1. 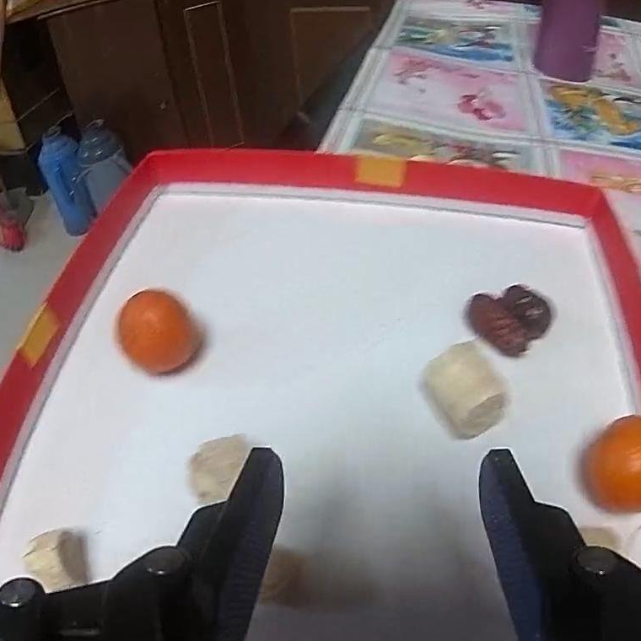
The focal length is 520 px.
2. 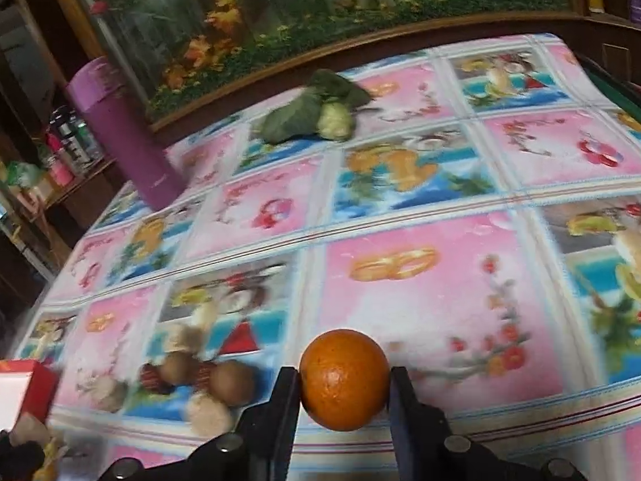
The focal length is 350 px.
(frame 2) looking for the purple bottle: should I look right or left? Left
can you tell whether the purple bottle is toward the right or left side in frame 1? Right
